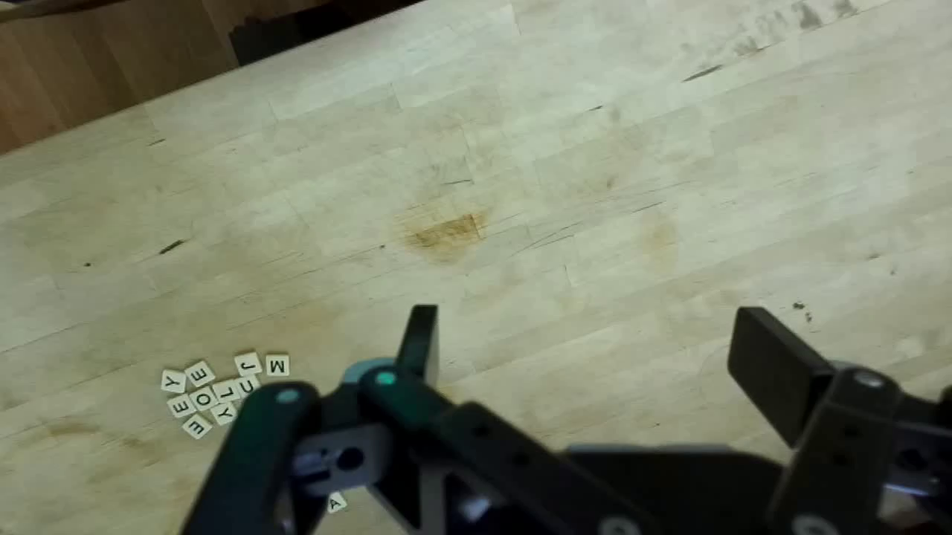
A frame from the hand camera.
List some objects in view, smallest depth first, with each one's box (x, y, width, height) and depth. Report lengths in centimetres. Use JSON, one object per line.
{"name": "white letter tile", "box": [160, 369, 27, 25], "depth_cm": 46.5}
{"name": "white letter tile", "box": [234, 351, 29, 26], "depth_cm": 46.5}
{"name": "white letter tile", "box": [185, 360, 30, 27], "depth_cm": 46.5}
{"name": "white letter tile", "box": [266, 354, 24, 23], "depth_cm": 46.8}
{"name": "white letter tile", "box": [211, 379, 31, 24], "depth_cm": 47.1}
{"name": "white letter tile", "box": [189, 386, 29, 25], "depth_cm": 47.2}
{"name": "white letter tile", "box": [167, 394, 29, 24], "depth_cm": 47.3}
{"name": "white letter tile", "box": [182, 414, 30, 26], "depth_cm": 48.0}

